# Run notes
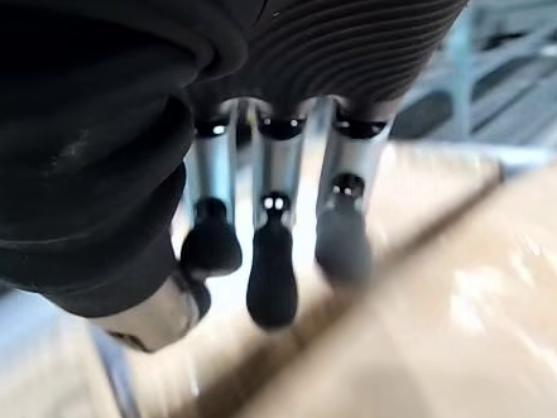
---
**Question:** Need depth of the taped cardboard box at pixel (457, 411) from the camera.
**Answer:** approximately 11.5cm

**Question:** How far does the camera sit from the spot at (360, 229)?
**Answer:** approximately 11.5cm

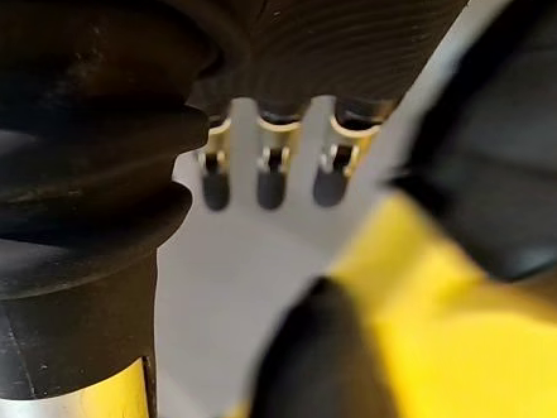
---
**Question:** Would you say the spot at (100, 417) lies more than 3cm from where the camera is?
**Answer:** yes

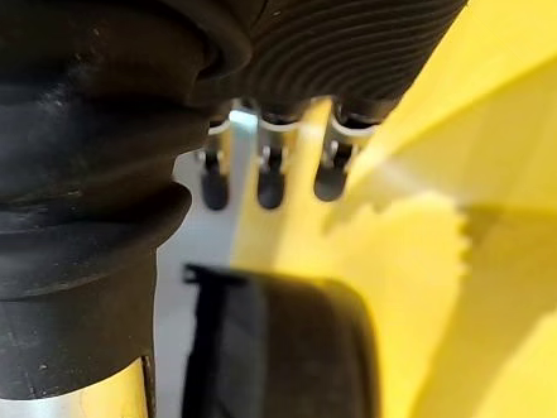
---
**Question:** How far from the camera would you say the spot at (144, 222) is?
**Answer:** approximately 6.1cm

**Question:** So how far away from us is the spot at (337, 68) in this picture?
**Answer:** approximately 8.7cm

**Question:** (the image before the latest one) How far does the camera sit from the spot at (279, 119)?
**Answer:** approximately 14.9cm

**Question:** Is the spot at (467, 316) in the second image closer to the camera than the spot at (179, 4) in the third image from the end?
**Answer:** no

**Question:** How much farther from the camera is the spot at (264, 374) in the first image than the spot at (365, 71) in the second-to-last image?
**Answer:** 5.3cm

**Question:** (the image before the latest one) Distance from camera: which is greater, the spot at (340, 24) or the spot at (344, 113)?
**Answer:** the spot at (344, 113)

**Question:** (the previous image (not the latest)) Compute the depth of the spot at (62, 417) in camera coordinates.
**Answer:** approximately 6.7cm

